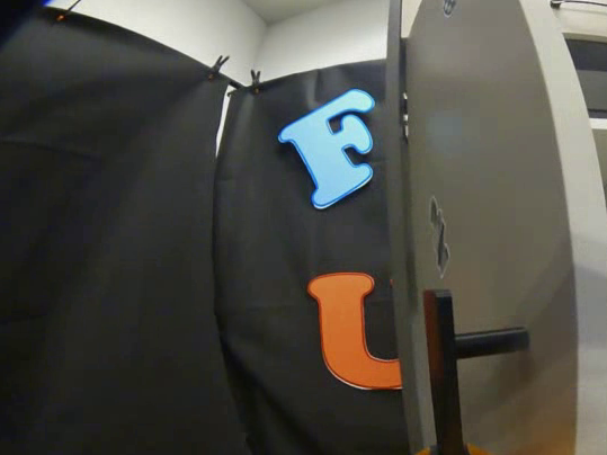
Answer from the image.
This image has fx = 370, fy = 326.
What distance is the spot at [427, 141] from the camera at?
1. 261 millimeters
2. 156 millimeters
1. 261 millimeters
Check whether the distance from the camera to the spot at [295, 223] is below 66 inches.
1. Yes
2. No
1. Yes
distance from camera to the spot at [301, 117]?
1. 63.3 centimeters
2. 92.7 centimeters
2. 92.7 centimeters
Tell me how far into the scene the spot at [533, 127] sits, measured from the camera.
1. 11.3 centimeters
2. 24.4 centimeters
1. 11.3 centimeters
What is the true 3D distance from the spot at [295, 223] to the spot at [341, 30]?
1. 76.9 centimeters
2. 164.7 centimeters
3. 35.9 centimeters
1. 76.9 centimeters
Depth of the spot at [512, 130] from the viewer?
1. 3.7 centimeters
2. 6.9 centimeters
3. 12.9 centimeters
3. 12.9 centimeters
